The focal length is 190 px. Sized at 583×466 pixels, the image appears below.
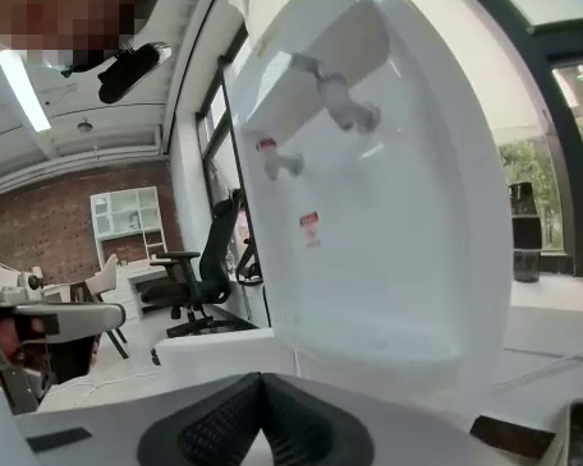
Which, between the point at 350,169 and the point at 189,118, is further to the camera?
the point at 189,118

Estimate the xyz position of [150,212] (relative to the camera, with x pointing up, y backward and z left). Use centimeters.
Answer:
(39.9, -252.9, 212.4)

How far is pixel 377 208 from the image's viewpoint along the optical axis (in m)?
0.176

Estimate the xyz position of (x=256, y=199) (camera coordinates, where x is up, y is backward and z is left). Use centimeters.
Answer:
(5.0, -28.4, 5.1)

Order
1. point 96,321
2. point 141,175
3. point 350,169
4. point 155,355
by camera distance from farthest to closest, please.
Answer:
point 141,175 → point 155,355 → point 350,169 → point 96,321

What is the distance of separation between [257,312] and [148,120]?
10.533ft

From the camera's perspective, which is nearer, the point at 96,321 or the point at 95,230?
the point at 96,321

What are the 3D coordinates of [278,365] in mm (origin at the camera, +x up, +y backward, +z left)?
(-244, -302, 20)

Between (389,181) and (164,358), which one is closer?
(389,181)

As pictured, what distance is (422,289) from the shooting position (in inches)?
5.65

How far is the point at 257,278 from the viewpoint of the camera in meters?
1.038

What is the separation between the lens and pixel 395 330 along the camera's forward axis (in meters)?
0.156

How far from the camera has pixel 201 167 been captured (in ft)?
7.478

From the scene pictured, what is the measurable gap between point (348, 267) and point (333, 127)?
0.500 feet

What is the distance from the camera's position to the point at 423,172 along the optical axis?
0.140 meters

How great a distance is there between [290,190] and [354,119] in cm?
12.1

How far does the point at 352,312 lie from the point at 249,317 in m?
1.111

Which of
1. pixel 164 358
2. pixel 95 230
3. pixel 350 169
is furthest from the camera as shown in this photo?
pixel 95 230

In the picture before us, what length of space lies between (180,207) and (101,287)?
1.818 meters

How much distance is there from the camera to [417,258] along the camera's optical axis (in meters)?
0.148

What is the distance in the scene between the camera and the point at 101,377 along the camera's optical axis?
0.625 m

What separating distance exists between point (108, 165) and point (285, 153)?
372.7 cm

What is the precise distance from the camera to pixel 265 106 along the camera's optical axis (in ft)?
0.762
